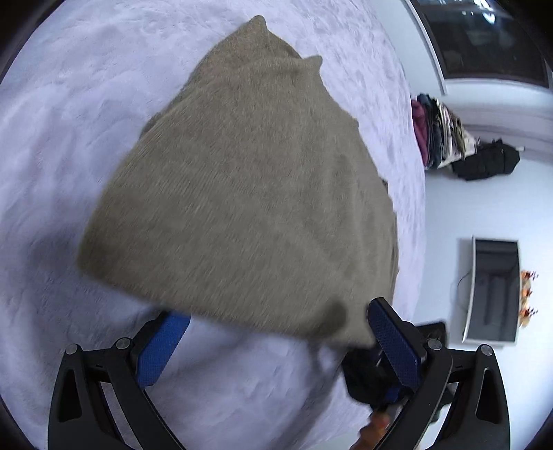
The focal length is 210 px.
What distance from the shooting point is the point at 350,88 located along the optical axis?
232mm

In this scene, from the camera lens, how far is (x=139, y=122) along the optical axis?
7.0 cm

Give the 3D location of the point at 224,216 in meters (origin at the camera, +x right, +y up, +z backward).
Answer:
(-0.026, 0.009, -0.100)

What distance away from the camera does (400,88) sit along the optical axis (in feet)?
1.684

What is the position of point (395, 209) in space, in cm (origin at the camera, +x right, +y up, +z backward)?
(22.6, 5.0, -36.4)

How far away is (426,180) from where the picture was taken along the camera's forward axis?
165.2 centimetres

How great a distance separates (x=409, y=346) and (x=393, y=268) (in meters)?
0.299

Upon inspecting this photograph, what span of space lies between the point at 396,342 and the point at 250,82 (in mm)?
161

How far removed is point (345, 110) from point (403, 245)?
33.3 centimetres

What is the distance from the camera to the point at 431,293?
3.787ft

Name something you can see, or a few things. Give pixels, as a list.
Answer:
- black bag [487,163]
- dark monitor [495,291]
- blanket [69,138]
- tan knit sweater [242,194]

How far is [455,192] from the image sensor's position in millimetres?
1392

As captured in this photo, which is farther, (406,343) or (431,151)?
(431,151)

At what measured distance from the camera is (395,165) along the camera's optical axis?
36.3cm

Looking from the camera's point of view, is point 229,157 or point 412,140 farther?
point 412,140

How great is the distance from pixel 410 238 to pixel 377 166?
0.274 m

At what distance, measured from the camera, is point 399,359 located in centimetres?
7.0

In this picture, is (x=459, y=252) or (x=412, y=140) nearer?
(x=412, y=140)
